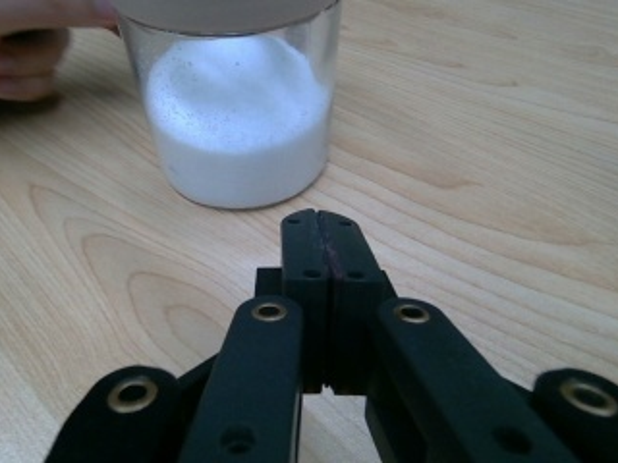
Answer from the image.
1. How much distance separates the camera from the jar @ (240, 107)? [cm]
13.8cm or so.
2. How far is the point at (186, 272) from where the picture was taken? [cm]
15.3cm, roughly.
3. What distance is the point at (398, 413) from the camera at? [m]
The point at (398, 413) sits about 0.068m away.
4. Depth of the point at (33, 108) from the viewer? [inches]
It's 8.7in away.
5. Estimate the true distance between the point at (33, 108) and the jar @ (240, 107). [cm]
Just about 15.5cm.
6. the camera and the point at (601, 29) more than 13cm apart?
Yes.
